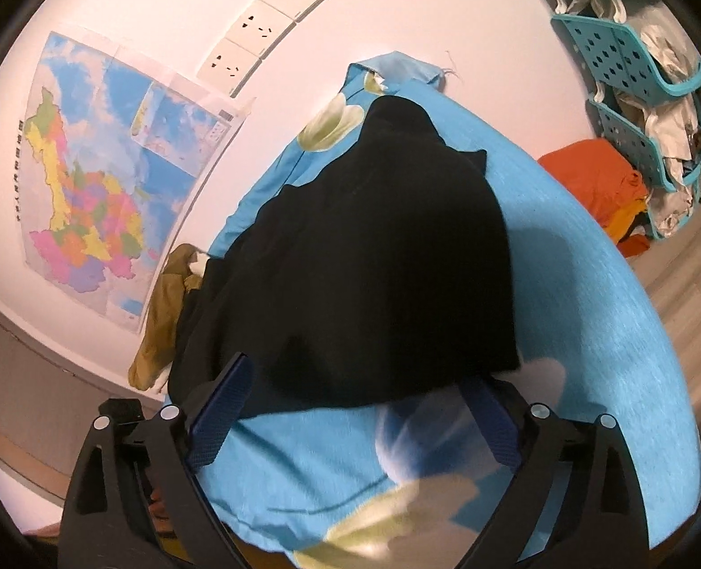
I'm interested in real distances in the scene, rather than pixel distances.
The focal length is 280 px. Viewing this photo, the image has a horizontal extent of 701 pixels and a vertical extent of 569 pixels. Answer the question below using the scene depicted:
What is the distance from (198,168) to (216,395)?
0.525 metres

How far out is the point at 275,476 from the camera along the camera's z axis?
6.62 inches

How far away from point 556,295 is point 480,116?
497 mm

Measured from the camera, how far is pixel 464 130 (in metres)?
0.174

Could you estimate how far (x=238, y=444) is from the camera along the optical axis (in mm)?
213

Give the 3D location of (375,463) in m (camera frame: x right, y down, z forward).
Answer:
(0.014, 0.098, 0.127)

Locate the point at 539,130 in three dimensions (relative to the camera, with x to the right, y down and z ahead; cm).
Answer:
(41.8, -34.0, 43.2)

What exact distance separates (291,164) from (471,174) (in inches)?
16.56

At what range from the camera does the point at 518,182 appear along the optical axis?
0.410ft

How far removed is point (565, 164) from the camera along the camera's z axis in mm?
442

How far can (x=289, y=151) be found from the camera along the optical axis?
17.57 inches

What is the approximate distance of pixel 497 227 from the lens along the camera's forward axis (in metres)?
0.102

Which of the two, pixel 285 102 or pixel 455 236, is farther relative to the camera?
pixel 285 102

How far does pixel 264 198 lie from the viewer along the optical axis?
0.500m

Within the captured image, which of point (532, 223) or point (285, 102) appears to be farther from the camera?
point (285, 102)

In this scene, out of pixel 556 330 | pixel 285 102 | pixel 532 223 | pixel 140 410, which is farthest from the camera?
pixel 285 102

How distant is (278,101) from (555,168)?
1.960ft

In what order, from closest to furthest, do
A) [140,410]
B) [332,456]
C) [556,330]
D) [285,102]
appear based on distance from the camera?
[556,330] → [332,456] → [140,410] → [285,102]

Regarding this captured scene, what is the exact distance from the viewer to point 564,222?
98mm

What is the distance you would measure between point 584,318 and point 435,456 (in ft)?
0.293

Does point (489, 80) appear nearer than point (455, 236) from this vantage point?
No

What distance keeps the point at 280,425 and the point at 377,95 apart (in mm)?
459

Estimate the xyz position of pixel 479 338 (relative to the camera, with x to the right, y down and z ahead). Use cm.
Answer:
(5.0, 2.1, 9.8)
